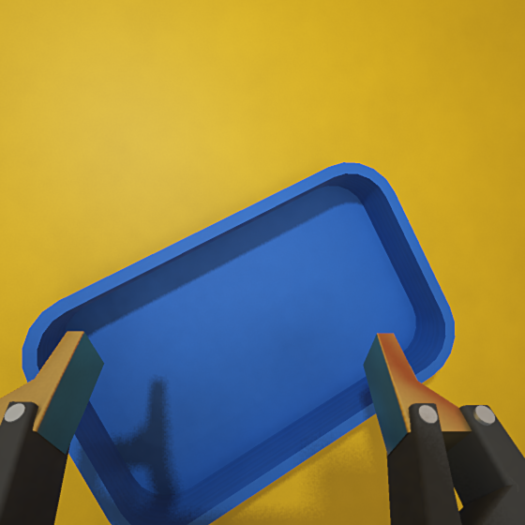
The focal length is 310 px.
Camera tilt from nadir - 10 deg
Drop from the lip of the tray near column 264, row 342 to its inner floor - 25mm
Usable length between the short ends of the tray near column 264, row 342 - 188mm
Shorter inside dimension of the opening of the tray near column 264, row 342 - 115mm
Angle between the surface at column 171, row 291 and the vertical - 90 deg
